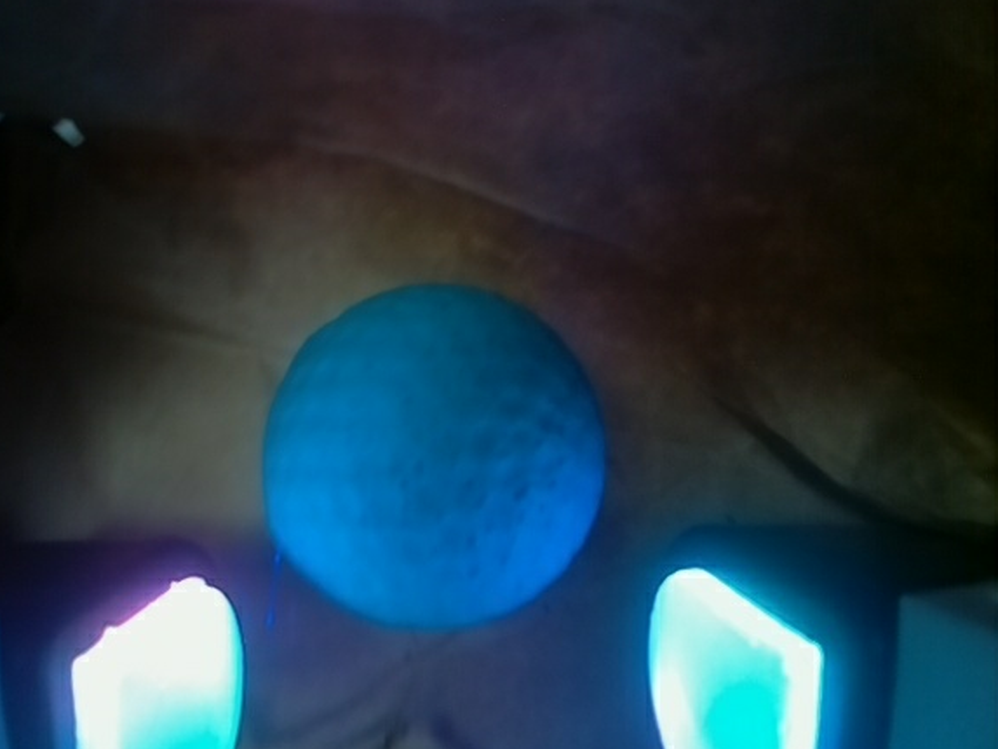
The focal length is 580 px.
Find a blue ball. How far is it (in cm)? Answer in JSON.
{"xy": [438, 439], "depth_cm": 5.8}
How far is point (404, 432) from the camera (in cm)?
5.8
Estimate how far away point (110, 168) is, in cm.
7.7
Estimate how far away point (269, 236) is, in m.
0.082
